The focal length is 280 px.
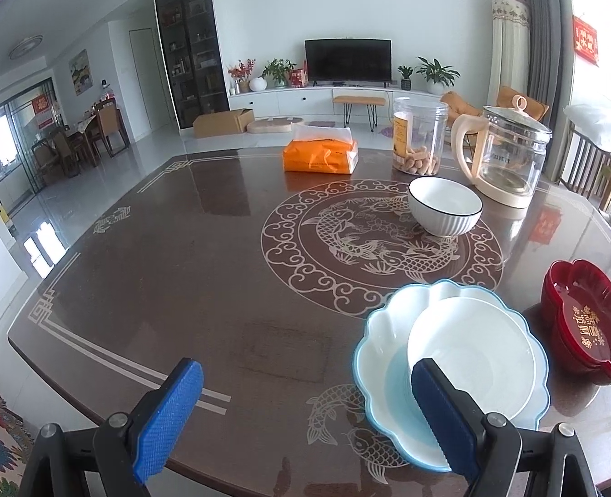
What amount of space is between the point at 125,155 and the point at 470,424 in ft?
14.01

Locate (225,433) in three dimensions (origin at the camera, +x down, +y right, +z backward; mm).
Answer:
(156, -70, -195)

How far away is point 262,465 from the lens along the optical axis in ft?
0.57

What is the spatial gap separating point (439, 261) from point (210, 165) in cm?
58.6

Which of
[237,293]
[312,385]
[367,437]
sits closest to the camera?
[367,437]

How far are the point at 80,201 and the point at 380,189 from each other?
10.183ft

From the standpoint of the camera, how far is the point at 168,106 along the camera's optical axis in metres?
3.56

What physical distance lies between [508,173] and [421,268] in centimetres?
32.8

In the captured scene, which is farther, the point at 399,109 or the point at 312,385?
the point at 399,109

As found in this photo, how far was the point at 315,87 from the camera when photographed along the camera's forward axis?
253.9cm

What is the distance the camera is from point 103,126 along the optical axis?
296.3 cm

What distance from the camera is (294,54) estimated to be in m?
2.45

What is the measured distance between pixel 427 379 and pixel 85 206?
301.6cm

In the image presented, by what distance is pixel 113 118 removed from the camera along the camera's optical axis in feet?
10.12

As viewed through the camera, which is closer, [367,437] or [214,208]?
[367,437]

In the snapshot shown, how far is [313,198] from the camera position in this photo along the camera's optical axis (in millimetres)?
479

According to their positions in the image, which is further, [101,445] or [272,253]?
[272,253]

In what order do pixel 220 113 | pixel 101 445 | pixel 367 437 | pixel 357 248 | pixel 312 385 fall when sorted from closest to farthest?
1. pixel 101 445
2. pixel 367 437
3. pixel 312 385
4. pixel 357 248
5. pixel 220 113

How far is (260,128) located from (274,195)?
2432 millimetres

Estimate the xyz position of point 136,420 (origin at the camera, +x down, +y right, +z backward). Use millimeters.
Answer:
(50, -51, -61)

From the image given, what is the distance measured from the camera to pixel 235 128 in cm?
268.0

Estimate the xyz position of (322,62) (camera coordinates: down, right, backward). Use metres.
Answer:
(-1.947, 0.169, -2.435)

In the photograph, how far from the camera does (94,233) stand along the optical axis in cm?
49.5
